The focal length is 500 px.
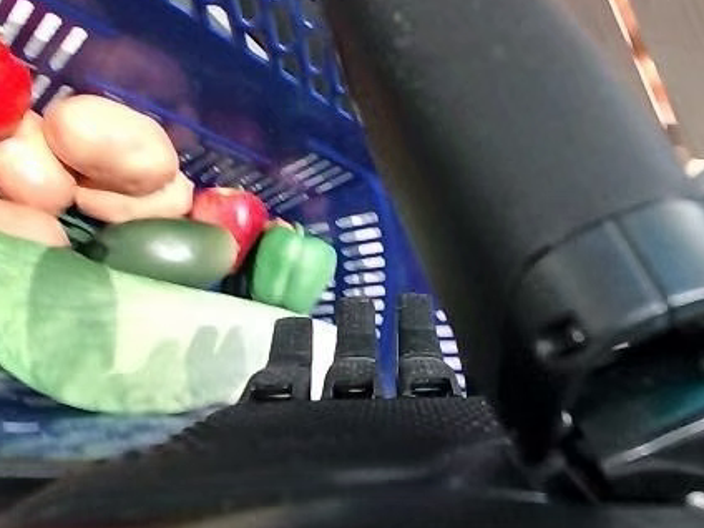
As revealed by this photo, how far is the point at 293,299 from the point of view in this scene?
0.455 meters

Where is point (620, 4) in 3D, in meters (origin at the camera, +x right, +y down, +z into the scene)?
(0.188, -0.183, 0.333)

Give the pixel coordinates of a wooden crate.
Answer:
(683, 4)

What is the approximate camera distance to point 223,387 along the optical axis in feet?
1.201

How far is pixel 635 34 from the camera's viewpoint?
345 millimetres

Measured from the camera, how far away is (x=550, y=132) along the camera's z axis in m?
0.060

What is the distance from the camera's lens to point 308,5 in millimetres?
311

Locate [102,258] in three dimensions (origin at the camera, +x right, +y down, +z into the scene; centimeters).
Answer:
(-18.0, -0.5, 39.1)

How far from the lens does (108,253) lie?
15.41 inches

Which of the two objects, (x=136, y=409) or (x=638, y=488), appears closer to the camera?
(x=638, y=488)

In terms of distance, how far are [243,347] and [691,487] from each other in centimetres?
35.0

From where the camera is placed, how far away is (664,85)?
0.361 m

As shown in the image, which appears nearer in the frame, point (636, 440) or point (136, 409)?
point (636, 440)

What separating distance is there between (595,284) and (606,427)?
0.018m

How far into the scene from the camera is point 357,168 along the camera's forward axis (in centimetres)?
47.5

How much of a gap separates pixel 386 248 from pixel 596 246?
438 mm
